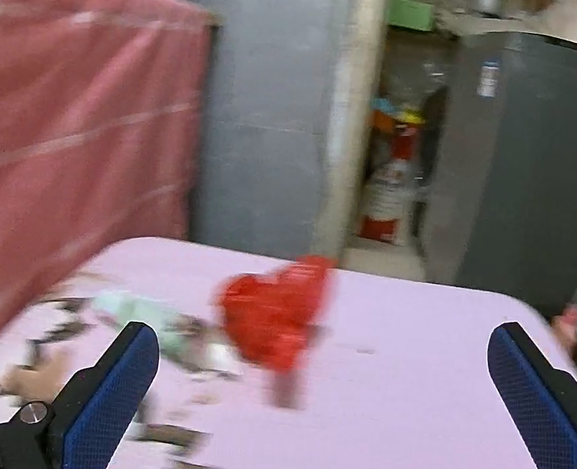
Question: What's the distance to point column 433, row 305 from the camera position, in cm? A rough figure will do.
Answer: 35 cm

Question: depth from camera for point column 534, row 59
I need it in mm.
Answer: 786 mm

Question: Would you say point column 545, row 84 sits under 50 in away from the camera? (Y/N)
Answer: Y

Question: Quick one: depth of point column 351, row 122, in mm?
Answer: 614 mm

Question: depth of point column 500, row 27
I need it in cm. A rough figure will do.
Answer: 143 cm

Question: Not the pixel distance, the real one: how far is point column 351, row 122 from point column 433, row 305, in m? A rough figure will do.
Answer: 0.36 m

